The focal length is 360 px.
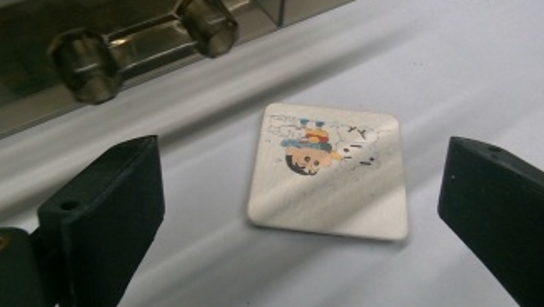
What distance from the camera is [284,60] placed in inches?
7.07

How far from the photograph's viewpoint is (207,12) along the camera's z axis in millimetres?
74

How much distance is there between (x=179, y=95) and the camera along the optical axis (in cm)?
16.6

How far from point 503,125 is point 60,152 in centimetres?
18.9

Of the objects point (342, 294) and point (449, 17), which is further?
point (449, 17)

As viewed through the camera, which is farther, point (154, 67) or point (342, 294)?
point (342, 294)

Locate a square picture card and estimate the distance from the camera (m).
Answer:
(329, 171), 0.140 m

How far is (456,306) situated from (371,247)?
0.105 ft

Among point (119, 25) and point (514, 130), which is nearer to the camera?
point (119, 25)

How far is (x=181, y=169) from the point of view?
0.472ft

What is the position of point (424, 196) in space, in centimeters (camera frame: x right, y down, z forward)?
(5.9, 1.6, 13.8)

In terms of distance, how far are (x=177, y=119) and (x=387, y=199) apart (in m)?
0.09

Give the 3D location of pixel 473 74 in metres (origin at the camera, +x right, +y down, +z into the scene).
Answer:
(0.100, -0.039, 0.177)

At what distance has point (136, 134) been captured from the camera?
154mm

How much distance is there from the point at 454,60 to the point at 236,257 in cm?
14.6

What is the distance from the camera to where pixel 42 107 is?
0.248 feet

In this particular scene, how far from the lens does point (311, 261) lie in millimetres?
124

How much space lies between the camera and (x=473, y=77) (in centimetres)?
17.5
